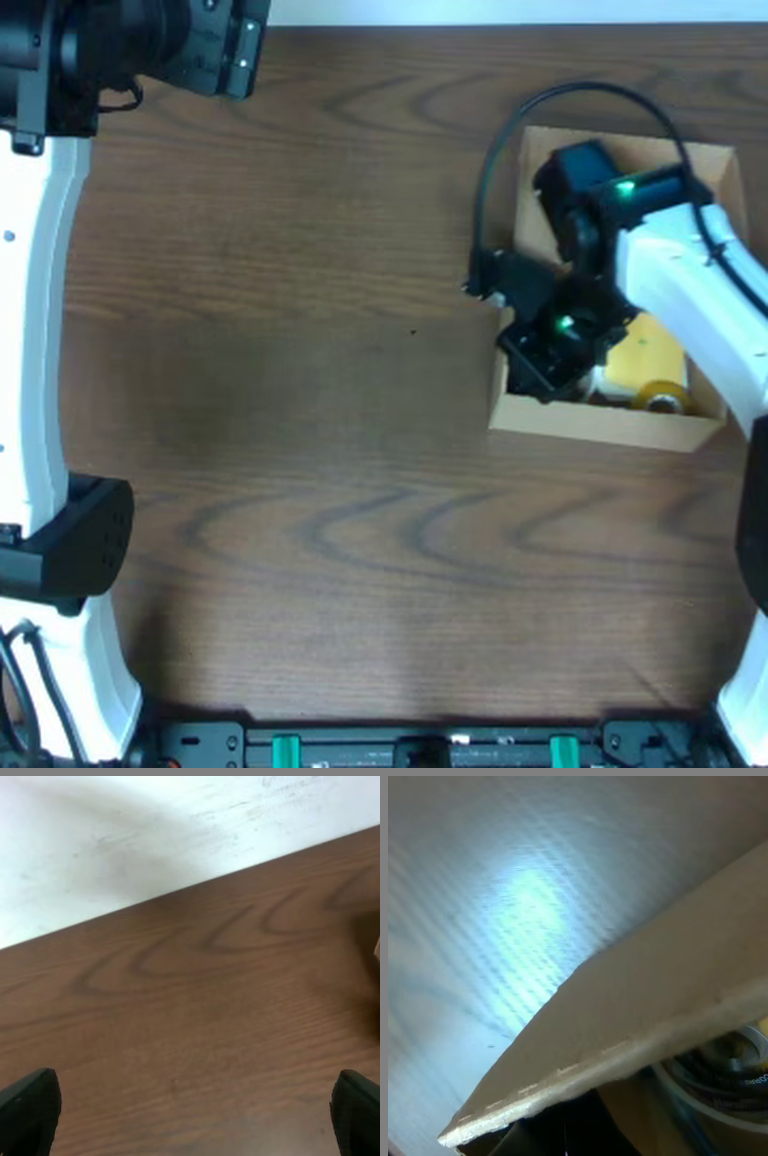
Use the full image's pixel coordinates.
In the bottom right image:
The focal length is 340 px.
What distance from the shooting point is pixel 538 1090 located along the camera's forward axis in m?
0.07

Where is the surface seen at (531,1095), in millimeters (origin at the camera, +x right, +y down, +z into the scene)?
(-10, 27, 72)

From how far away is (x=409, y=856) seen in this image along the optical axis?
0.551 ft

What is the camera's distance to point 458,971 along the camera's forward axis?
0.610ft

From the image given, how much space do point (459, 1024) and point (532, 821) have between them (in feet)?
0.41

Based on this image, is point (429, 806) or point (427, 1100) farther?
point (427, 1100)

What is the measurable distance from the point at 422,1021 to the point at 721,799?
196mm

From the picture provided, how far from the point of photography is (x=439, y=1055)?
217 mm

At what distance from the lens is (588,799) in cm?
13.3

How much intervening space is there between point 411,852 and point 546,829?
74mm

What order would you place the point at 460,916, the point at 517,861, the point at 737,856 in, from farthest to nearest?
1. the point at 460,916
2. the point at 517,861
3. the point at 737,856

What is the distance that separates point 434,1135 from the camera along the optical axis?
9.99 inches

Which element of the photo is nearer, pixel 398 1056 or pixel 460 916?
pixel 460 916

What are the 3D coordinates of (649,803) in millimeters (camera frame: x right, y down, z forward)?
(26, -60, 126)

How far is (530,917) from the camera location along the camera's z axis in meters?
0.16

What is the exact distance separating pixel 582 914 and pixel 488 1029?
0.298 ft

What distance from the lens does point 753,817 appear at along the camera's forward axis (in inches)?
4.66
